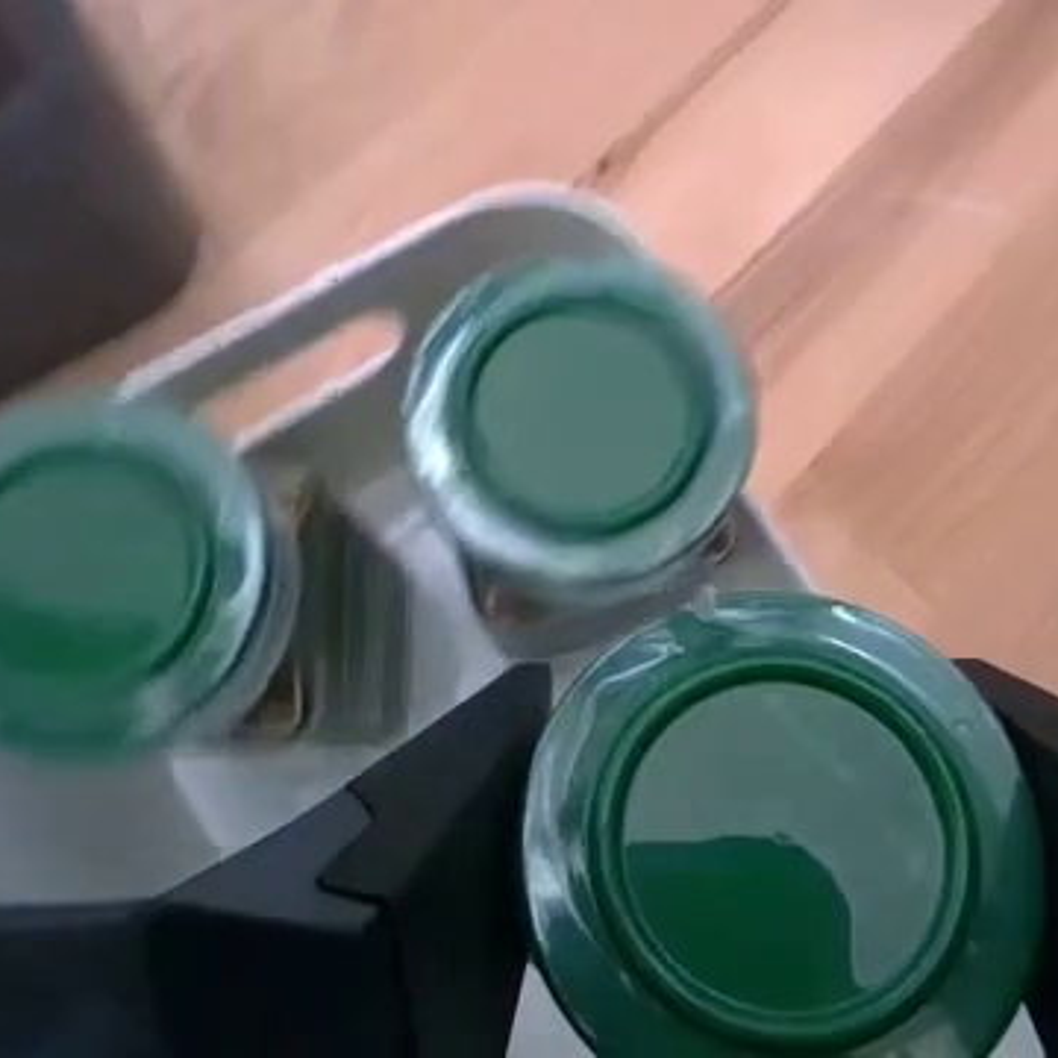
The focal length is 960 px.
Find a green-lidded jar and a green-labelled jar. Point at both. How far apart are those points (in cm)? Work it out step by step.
Green-lidded jar: pixel (783, 850), depth ≈ 7.7 cm
Green-labelled jar: pixel (92, 553), depth ≈ 11.4 cm
Gap across the image ≈ 8.1 cm
Depth gap = 11.4 − 7.7 = 3.7 cm
Distance = √(gap across the image² + depth gap²) = √(8.1² + 3.7²) = 8.9 cm
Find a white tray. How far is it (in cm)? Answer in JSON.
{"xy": [27, 833], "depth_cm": 15.5}
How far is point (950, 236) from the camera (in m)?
0.255
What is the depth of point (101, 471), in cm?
11.6
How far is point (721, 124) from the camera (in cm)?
25.5
